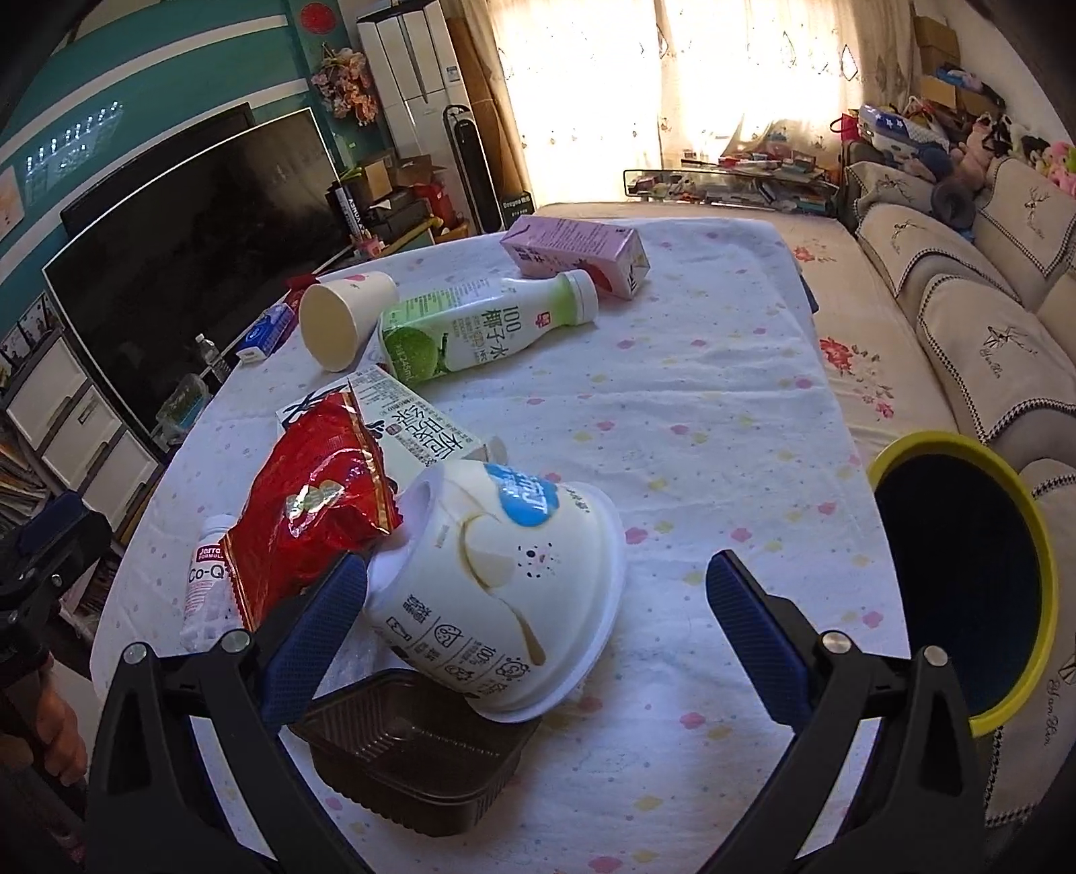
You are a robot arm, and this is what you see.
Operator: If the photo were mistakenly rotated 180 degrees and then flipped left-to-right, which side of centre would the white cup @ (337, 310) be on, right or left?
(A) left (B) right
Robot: (A)
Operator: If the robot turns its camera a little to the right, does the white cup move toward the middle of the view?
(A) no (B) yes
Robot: (A)
